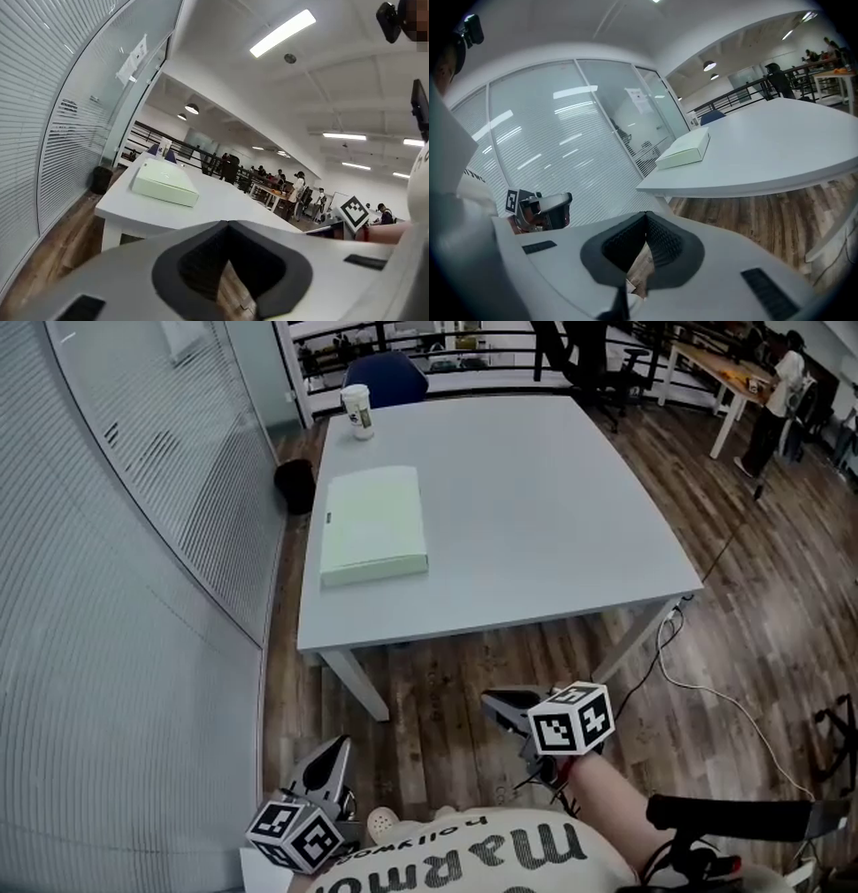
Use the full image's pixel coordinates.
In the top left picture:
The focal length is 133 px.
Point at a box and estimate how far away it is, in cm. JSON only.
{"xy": [165, 184], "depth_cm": 46.7}
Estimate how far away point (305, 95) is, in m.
2.83
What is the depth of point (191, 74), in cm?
252.9
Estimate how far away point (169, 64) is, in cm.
229.9
